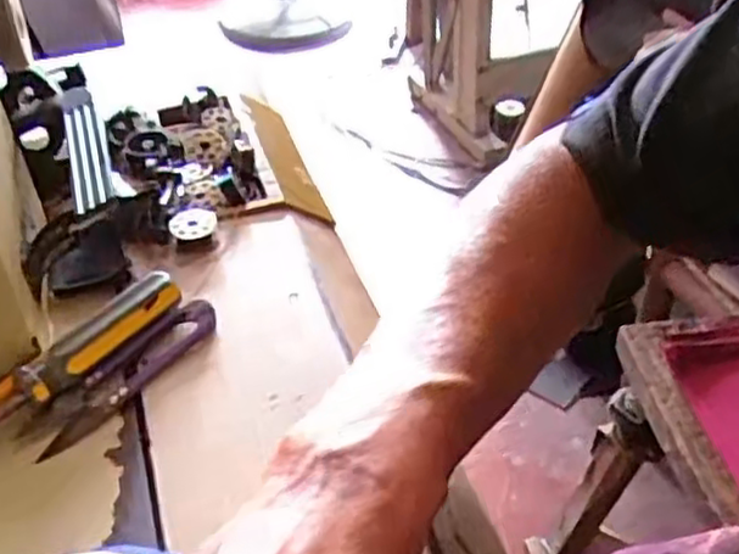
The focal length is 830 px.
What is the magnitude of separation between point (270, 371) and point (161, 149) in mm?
204

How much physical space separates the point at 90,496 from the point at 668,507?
3.290 feet

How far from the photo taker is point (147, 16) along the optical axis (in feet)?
7.72

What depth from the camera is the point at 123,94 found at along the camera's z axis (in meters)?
2.51

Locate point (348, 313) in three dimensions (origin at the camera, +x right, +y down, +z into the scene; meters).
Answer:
(-0.010, 0.018, 0.411)

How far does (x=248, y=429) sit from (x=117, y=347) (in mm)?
74

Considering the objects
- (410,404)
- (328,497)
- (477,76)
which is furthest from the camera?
(477,76)

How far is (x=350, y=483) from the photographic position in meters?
0.24

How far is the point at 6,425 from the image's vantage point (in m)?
0.35

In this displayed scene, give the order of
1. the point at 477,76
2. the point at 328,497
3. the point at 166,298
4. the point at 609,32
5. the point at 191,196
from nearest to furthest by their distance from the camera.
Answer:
the point at 328,497
the point at 166,298
the point at 191,196
the point at 609,32
the point at 477,76

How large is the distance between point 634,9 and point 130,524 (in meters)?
1.15

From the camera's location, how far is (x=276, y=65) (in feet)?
8.37

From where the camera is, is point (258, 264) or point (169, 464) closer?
point (169, 464)

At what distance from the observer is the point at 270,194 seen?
48.5 cm

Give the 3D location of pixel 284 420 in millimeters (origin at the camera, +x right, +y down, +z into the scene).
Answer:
(-37, 61, 357)

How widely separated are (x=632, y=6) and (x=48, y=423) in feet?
3.69

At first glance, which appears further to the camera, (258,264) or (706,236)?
(258,264)

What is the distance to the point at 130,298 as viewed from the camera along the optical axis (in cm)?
38.8

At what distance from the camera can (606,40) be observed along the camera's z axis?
1.24 m

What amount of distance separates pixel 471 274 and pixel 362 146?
1796 millimetres

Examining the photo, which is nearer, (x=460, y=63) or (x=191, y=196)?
(x=191, y=196)

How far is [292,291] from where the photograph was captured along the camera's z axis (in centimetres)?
41.8

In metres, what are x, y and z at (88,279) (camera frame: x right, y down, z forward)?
(-0.145, 0.001, 0.424)
